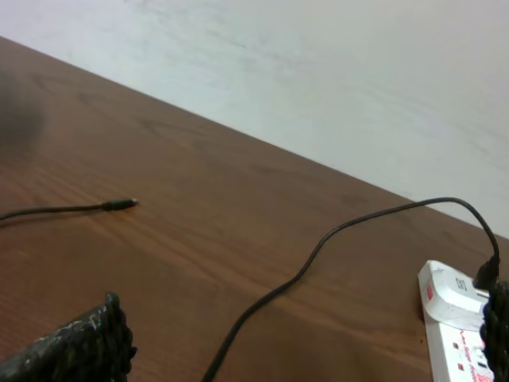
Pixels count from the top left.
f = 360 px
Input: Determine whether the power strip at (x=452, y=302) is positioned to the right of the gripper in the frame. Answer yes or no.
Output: yes
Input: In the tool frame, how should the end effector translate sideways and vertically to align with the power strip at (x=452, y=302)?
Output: right by 13.8 centimeters, down by 14.8 centimeters
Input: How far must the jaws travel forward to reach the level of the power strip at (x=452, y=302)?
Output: ~18.3 centimeters
